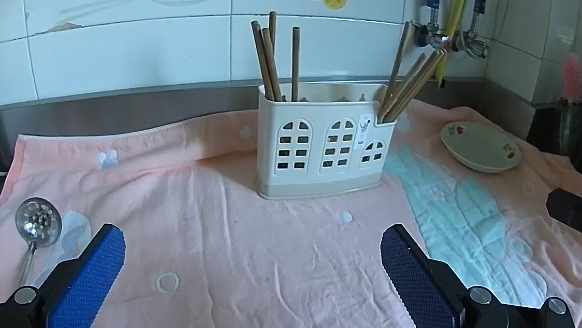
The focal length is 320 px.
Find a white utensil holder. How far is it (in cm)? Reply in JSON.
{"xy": [325, 145], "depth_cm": 40.3}
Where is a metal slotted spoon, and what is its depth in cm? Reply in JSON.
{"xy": [38, 219], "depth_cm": 31.9}
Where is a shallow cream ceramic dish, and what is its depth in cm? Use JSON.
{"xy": [483, 149], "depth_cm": 53.6}
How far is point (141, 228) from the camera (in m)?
0.364
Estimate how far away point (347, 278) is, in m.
0.311
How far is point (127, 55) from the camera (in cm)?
45.4
